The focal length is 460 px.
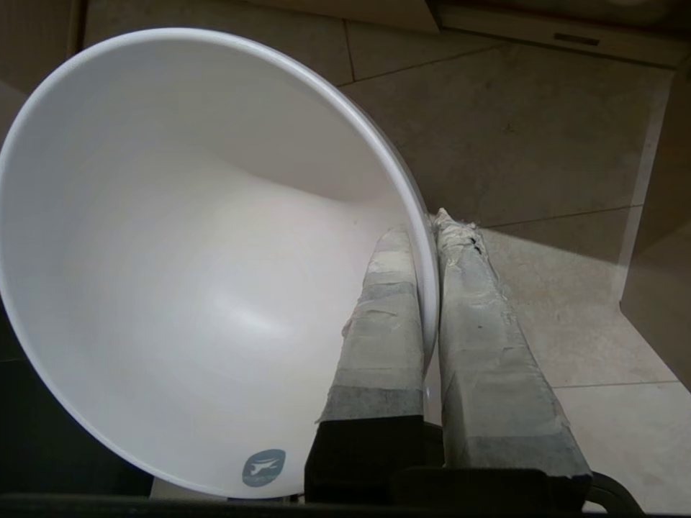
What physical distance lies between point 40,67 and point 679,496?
1.63m

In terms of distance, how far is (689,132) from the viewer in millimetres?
602

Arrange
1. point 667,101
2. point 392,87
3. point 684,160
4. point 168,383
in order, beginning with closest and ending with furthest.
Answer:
point 168,383, point 684,160, point 667,101, point 392,87

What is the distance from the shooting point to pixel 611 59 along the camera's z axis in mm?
787

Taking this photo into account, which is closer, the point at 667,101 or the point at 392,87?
the point at 667,101

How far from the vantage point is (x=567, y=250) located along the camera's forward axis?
33.52 inches

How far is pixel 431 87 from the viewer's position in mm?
907

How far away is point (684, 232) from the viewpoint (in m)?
0.55

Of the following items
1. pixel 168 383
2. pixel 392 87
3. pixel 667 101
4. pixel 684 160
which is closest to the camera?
pixel 168 383

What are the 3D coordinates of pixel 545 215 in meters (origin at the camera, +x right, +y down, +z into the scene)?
(0.385, -0.084, 0.858)

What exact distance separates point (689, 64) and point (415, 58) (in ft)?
1.55

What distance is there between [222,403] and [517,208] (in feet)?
2.74

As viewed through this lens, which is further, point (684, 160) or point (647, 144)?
point (647, 144)

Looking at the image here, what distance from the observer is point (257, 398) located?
0.14 meters

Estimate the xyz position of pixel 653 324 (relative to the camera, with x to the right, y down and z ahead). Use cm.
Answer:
(42.9, 9.1, 60.4)

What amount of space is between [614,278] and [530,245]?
16.5cm

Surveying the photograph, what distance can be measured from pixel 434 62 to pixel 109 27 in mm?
786

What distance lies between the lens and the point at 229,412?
137 mm

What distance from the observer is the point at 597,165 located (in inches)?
32.14

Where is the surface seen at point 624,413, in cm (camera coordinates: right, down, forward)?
(53.9, 29.9, 84.3)

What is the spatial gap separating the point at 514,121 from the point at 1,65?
1087mm

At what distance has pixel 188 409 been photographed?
0.445 feet

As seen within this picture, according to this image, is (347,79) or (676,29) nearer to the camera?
(676,29)
